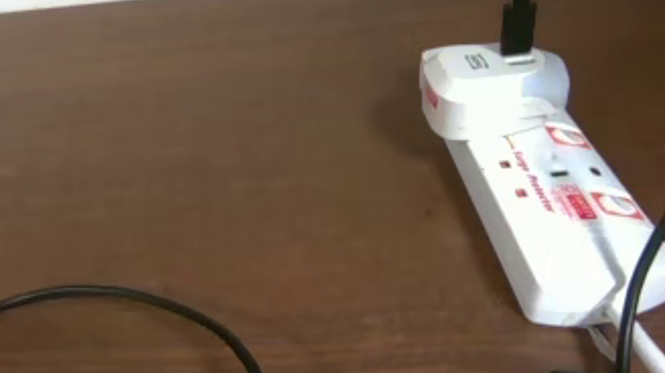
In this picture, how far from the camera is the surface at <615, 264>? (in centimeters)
29.8 cm
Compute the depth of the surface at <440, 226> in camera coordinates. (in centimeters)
34.9 cm
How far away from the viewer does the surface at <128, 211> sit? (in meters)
0.353 m
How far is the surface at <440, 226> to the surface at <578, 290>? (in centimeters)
7.7 cm
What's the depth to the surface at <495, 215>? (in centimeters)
32.9 cm
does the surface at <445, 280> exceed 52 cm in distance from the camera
No
